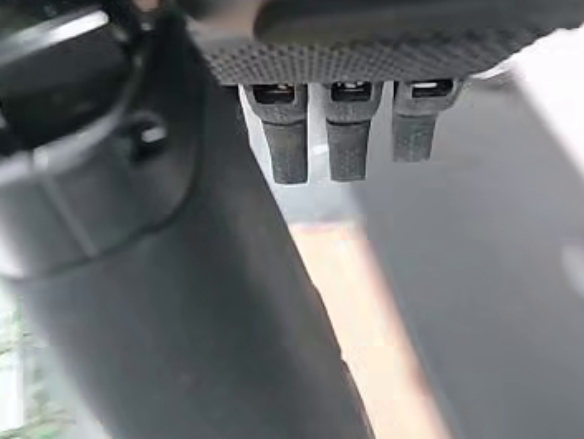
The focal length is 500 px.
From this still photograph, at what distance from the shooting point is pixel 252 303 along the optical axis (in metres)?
0.07

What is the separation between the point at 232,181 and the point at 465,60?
4.3cm

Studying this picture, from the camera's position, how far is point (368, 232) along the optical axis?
1.503 ft

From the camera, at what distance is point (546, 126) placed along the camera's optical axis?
673 mm

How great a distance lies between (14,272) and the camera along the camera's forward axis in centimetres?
6.1

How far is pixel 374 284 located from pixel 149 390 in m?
0.37

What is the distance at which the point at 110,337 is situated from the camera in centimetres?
6.5

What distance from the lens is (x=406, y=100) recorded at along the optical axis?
5.14 inches

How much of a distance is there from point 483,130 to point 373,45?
60.5 cm

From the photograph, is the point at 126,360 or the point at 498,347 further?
the point at 498,347

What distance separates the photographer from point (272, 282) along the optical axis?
0.244ft

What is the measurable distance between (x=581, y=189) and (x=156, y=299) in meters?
0.68

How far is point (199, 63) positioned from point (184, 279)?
0.03 m

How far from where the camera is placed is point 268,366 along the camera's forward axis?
7.5 cm

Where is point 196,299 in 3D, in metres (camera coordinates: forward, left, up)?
(0.066, 0.013, -0.011)

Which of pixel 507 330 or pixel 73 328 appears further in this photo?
pixel 507 330

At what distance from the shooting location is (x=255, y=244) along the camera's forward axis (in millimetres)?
72

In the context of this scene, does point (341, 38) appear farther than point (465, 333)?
No

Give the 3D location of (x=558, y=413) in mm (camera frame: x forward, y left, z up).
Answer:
(416, -224, -162)

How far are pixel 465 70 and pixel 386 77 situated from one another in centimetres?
1.3

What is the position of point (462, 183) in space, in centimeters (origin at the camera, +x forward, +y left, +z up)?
(55.0, -18.8, 4.1)
